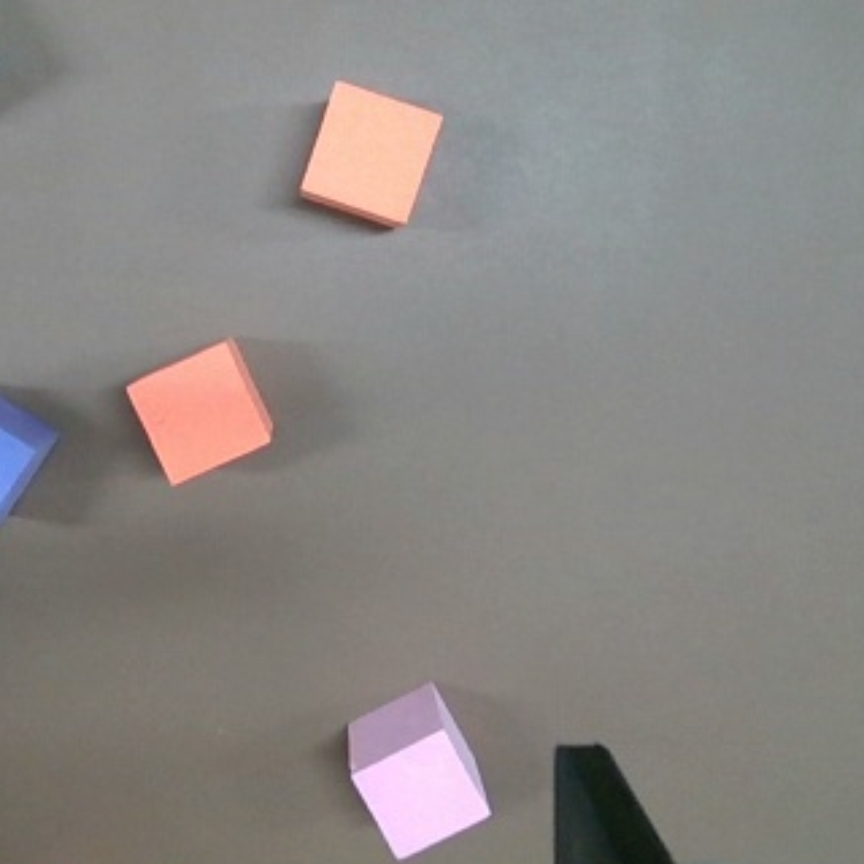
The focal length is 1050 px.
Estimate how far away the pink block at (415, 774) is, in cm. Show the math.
True span ≈ 8.3 cm
Edges: (381, 706), (447, 839)
Span in the image = √((447 - 381)² + (839 - 706)²) = 148 px
Distance from the camera = focal length · true span / span in the image = 1050 · 8.3 / 148 = 58.9 cm
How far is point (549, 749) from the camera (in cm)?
64.9
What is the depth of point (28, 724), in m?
0.645
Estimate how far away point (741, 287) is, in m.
0.614
